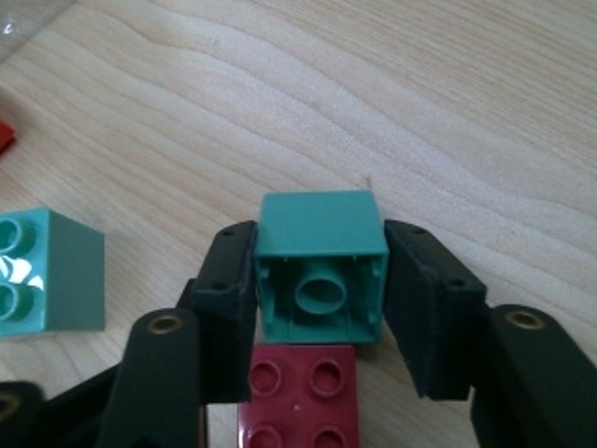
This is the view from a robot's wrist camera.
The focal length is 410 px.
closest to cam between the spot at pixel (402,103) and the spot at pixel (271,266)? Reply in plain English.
Depth-wise, of the spot at pixel (402,103) and the spot at pixel (271,266), the nearer is the spot at pixel (271,266).
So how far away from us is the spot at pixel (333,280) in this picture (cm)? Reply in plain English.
From the viewpoint of this photo, the spot at pixel (333,280) is 9.0 cm away.
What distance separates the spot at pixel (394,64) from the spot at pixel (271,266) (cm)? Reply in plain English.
Measured point to point, the spot at pixel (394,64) and the spot at pixel (271,266) are 9.0 cm apart.
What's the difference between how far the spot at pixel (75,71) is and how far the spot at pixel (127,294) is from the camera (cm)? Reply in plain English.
From the camera, the spot at pixel (75,71) is more distant than the spot at pixel (127,294) by 2.1 cm.
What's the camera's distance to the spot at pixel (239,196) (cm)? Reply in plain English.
The spot at pixel (239,196) has a depth from the camera of 13.1 cm.
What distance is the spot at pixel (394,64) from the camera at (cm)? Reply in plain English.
Relative to the camera, the spot at pixel (394,64) sits at a depth of 14.0 cm.
